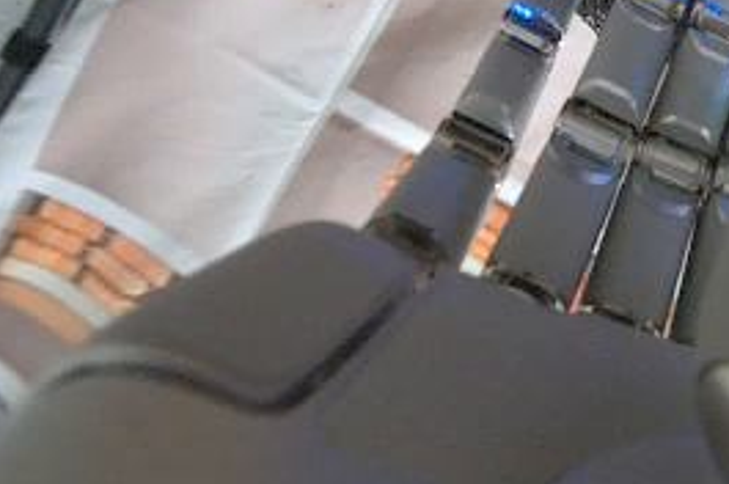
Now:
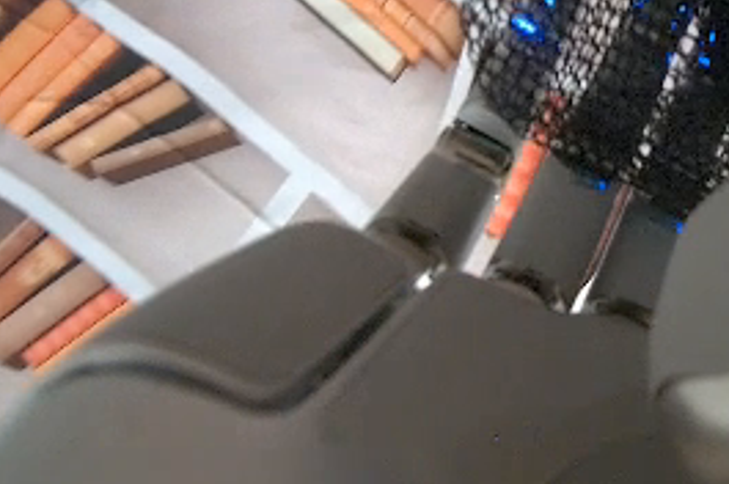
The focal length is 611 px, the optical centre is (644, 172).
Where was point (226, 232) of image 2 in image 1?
hidden
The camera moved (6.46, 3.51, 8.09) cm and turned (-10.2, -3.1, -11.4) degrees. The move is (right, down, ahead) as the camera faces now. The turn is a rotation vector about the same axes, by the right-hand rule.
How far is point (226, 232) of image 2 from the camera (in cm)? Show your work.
Same point in image 1: hidden, so can't triangulate
Depth ≈ 41.6 cm
